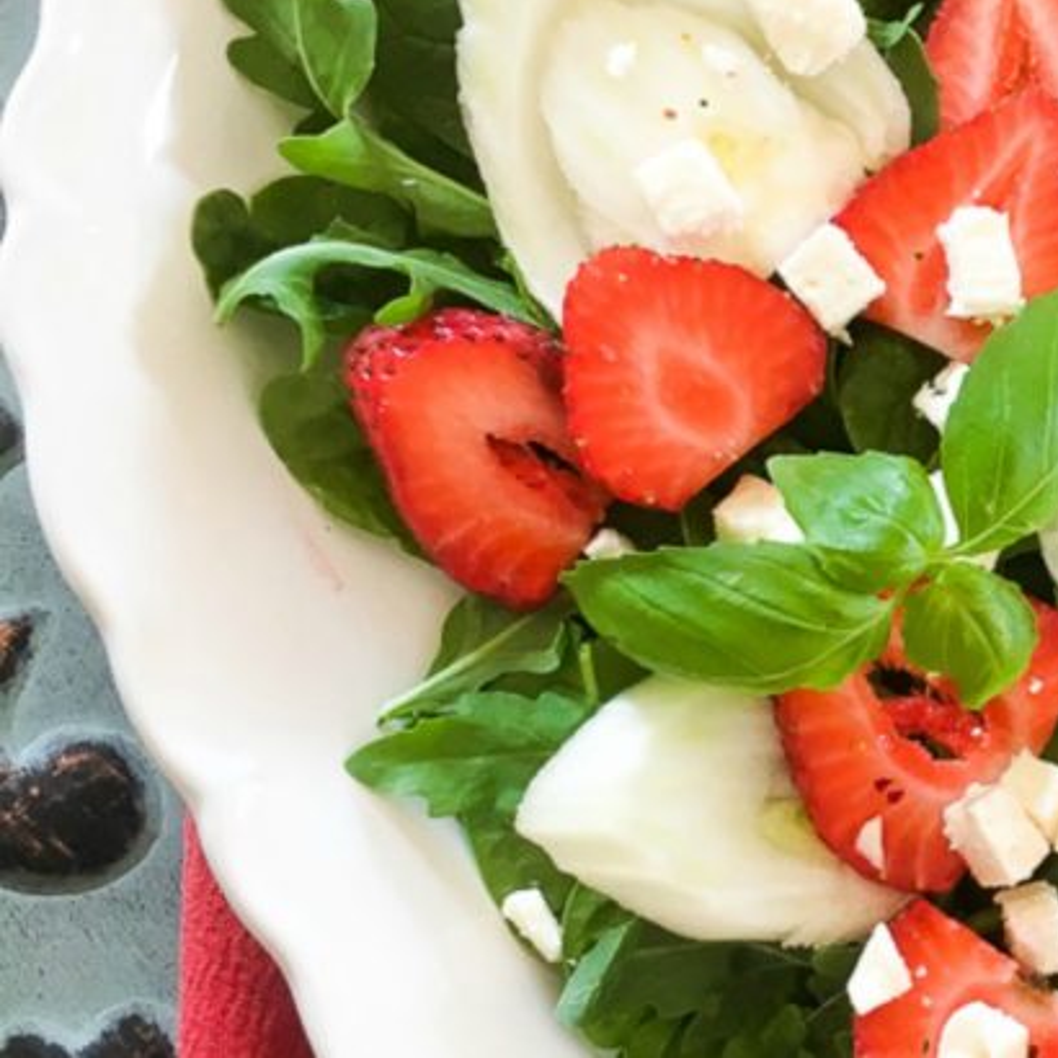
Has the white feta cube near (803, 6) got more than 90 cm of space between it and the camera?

No.

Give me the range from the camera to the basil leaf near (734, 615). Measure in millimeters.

419 mm.

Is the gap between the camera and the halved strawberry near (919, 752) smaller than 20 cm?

No.

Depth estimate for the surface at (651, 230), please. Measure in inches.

17.9 in.

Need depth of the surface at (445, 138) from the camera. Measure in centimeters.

45.6 cm.

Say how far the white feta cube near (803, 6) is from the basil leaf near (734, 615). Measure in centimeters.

7.9 cm.

